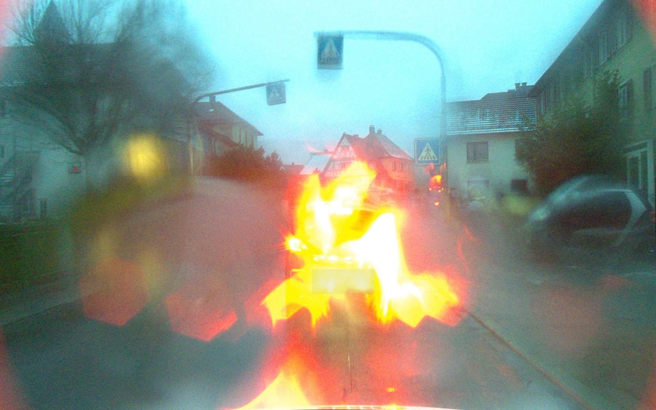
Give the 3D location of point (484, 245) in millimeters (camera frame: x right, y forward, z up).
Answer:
(4594, 16762, -1270)

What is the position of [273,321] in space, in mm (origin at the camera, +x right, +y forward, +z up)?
(-786, 7197, -1493)

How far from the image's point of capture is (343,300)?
23.3ft

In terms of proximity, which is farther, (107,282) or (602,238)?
(602,238)

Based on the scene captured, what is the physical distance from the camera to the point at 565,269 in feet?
35.5

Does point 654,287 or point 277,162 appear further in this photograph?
point 277,162

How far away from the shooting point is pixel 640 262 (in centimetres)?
1149

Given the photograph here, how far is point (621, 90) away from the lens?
19597mm

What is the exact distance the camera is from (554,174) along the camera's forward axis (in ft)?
63.0

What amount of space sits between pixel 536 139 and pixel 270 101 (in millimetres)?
11069

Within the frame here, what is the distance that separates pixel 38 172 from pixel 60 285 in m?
23.1

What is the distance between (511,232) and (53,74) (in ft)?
55.1

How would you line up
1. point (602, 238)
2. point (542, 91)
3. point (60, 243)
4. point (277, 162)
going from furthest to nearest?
point (277, 162)
point (542, 91)
point (602, 238)
point (60, 243)

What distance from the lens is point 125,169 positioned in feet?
95.3

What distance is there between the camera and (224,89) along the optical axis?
25445 millimetres

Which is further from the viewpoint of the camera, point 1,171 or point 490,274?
point 1,171

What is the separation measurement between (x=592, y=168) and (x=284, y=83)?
12.5 m

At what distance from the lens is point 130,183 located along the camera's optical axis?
29.7 meters

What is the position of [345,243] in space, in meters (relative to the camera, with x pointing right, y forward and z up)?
(0.17, 7.27, -0.53)

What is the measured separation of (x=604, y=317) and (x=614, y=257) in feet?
20.6

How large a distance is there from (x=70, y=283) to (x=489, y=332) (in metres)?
7.11

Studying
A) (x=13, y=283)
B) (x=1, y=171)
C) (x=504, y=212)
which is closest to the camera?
(x=13, y=283)

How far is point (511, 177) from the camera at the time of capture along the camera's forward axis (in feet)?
133
